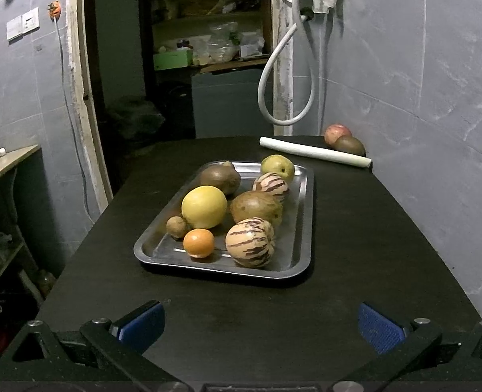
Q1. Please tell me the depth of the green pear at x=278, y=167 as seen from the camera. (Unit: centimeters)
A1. Approx. 45.2 cm

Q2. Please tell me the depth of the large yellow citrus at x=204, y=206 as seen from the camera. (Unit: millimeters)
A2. Approx. 364 mm

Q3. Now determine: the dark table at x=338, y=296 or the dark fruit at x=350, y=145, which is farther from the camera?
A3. The dark fruit

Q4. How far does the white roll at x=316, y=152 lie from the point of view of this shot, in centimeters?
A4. Approx. 59.4 cm

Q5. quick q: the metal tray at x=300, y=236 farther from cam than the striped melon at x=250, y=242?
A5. Yes

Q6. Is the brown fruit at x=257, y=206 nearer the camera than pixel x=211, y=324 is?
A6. No

